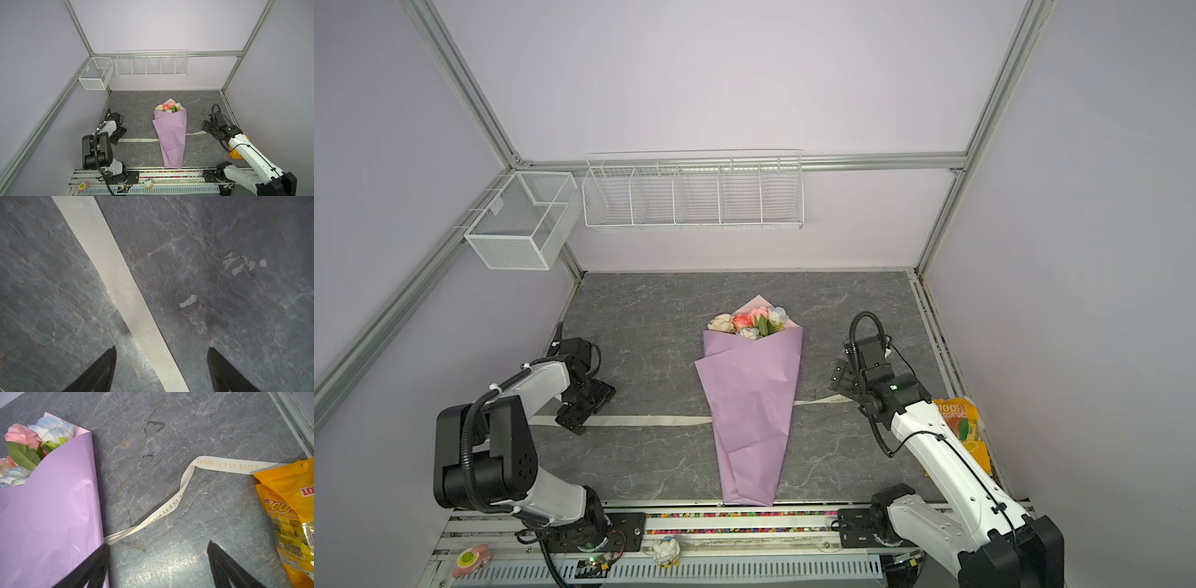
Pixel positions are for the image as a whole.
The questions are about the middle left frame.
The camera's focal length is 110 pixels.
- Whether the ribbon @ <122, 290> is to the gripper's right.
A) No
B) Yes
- A)
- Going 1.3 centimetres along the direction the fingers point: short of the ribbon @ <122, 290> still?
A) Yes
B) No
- A)
